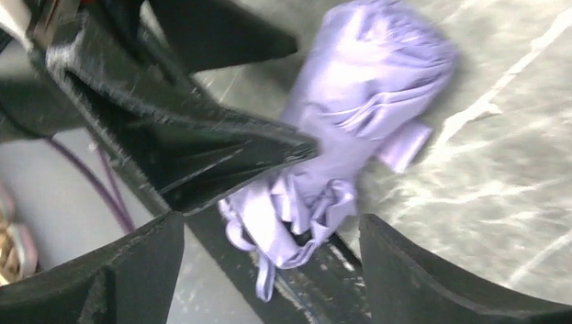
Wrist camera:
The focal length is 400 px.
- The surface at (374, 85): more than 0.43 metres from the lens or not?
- No
